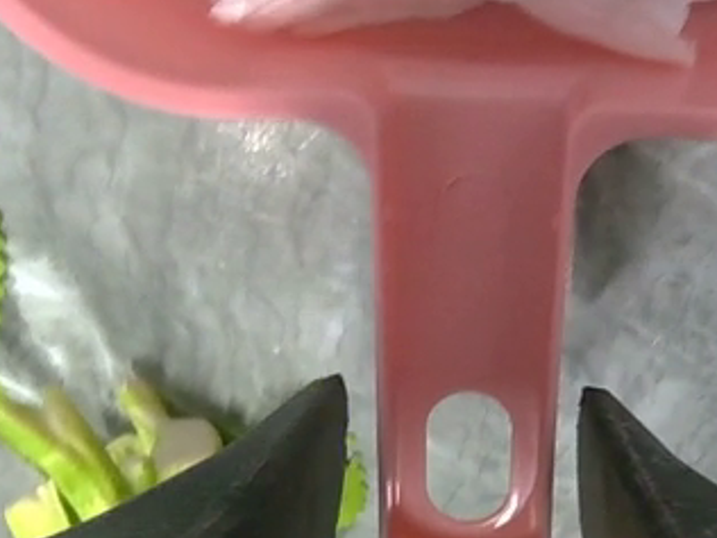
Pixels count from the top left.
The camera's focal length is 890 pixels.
Tell me how much more distant pixel <459, 427> is than pixel <509, 303>. (in meters) My estimate is 0.060 m.
If you measured straight from pixel <509, 303> to pixel <452, 366> with a ruler, what would you get? (in meters) 0.013 m or so.
depth of pixel <162, 387>
(in meters) 0.189 m from the camera.
How far off is pixel <468, 339> from whoever took this picture? (in meters) Pixel <468, 339> sits about 0.124 m away.
Depth reading at pixel <452, 366>? (in meters) 0.126 m.
What's the camera's distance to pixel <622, 489>? (in meters) Looks like 0.094 m.
